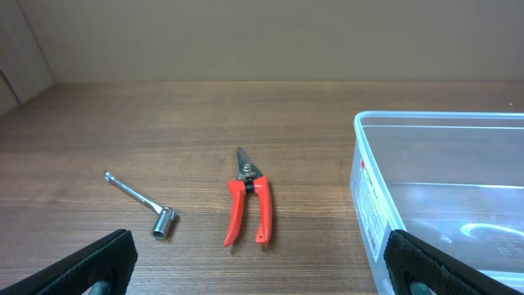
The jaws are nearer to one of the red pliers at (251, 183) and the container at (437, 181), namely the red pliers.
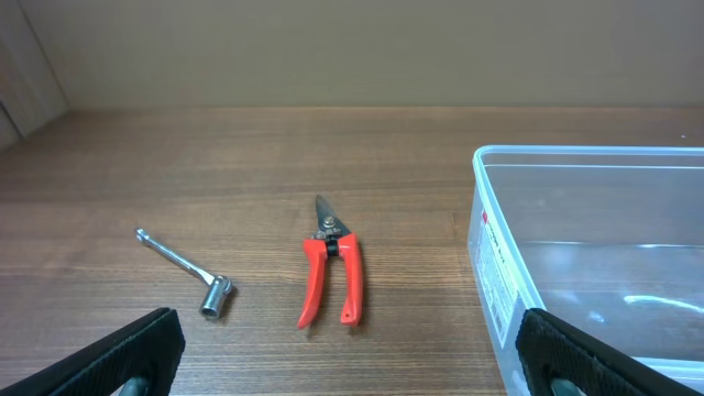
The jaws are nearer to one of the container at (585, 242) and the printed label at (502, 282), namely the printed label.
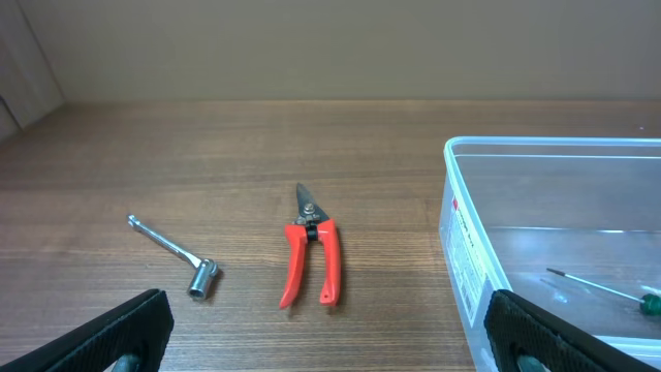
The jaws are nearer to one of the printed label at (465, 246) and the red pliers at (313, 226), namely the printed label.
